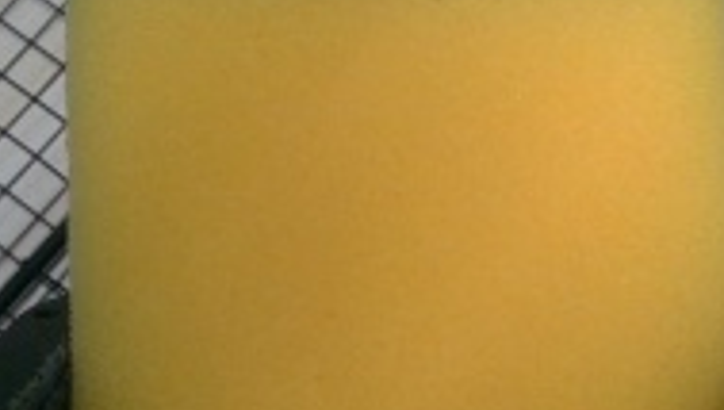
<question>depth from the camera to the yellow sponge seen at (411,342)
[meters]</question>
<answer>0.075 m</answer>
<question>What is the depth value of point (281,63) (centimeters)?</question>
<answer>7.9 cm</answer>
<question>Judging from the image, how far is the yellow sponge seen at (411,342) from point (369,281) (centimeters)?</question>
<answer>0.7 cm</answer>
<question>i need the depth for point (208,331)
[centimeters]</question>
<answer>7.4 cm</answer>
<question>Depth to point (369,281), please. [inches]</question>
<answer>3.0 in</answer>
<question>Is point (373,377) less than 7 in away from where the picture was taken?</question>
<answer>yes</answer>
